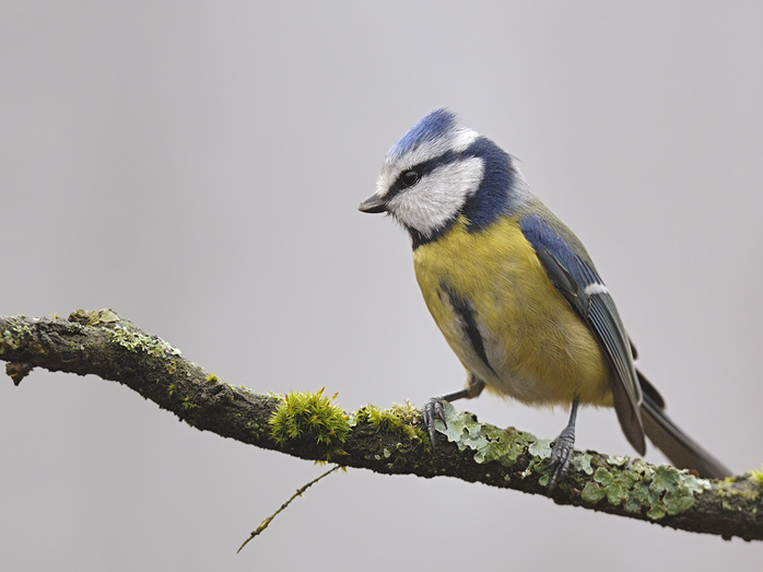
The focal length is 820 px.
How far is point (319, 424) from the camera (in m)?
0.149
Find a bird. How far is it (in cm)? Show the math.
Pixel: (518, 292)
Opposite edges: (400, 141), (702, 476)
Apparent size = sqrt((702 - 400)**2 + (476 - 141)**2) = 451 px
Actual size ~ 10.8 cm
Distance = focal length * actual size / apparent size = 820 * 10.8 / 451 = 19.6 cm
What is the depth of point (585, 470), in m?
0.172
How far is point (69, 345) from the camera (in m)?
0.136
